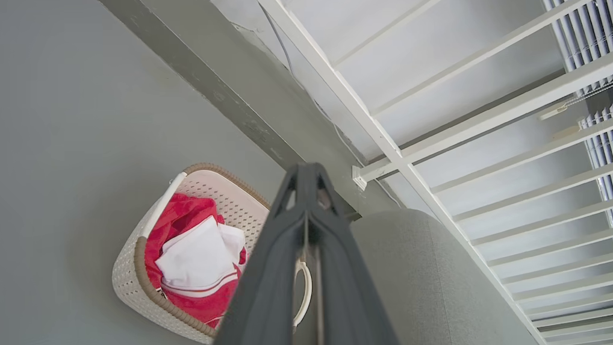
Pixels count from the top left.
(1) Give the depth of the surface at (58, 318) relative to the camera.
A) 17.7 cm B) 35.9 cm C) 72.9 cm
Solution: B) 35.9 cm
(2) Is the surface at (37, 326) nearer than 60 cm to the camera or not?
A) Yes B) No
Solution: A) Yes
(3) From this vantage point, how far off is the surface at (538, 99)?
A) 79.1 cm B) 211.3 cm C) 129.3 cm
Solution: A) 79.1 cm
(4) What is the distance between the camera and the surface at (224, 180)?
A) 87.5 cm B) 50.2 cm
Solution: B) 50.2 cm
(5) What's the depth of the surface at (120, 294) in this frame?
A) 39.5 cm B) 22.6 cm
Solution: A) 39.5 cm
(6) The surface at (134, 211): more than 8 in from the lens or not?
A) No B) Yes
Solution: B) Yes
